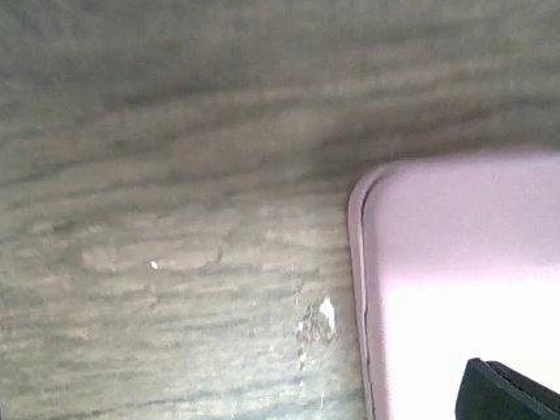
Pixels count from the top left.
**Question:** Give the sideways, vertical and forward/back distances from the fingertips to the pink case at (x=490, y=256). Measure in meters.
**Answer:** right by 0.073 m, then up by 0.000 m, then forward by 0.050 m

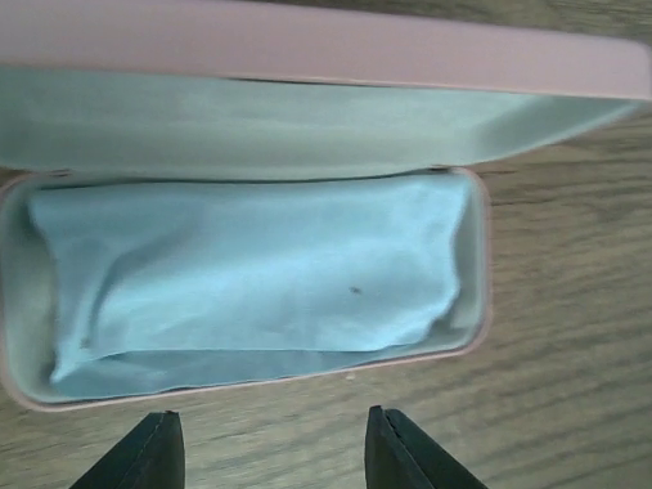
**Question:** Give the sideways, vertical and forward/back distances from the fingertips to the pink case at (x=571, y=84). Measure in meters.
**Answer:** right by 0.066 m, then up by 0.060 m, then forward by 0.045 m

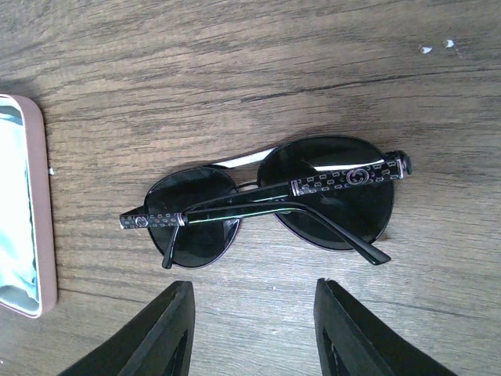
**Question:** Give the sideways, vertical and forward/back distances from the fingertips to the pink case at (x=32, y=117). Measure in meters.
**Answer:** left by 0.144 m, then up by 0.030 m, then forward by 0.124 m

